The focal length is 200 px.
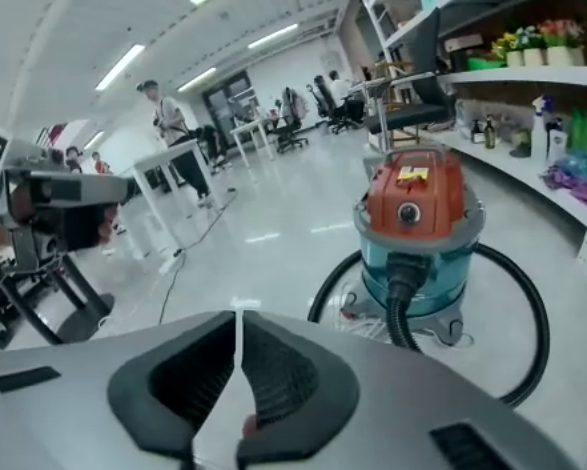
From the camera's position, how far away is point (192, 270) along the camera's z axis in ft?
3.793

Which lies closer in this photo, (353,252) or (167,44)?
(353,252)

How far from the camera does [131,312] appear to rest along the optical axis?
2.988ft

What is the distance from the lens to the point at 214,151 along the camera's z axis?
4.512 metres

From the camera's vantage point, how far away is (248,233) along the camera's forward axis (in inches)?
55.20

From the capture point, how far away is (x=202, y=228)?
1729 mm

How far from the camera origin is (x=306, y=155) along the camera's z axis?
311.1cm

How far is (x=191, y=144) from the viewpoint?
1.598 metres

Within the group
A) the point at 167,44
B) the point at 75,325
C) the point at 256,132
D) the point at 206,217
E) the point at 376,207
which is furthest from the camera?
the point at 256,132

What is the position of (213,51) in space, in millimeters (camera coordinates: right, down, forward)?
(-1698, -4551, 3513)

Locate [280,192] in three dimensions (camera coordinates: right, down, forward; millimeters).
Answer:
(-122, -414, 1947)

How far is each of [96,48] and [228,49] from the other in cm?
323.9

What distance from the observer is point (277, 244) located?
1.189 meters

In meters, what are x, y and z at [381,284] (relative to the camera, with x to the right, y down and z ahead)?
(0.232, 0.129, 0.536)

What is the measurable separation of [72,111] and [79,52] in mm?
2068

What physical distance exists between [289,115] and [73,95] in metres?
4.434

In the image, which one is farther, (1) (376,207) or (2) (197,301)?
(2) (197,301)

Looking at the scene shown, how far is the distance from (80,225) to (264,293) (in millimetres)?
790

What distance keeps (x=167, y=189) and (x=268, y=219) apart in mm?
5159

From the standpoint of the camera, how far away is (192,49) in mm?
2982

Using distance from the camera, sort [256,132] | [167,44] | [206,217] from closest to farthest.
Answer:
[206,217] < [167,44] < [256,132]

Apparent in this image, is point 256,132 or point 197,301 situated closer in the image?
point 197,301

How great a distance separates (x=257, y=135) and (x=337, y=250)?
4.196m
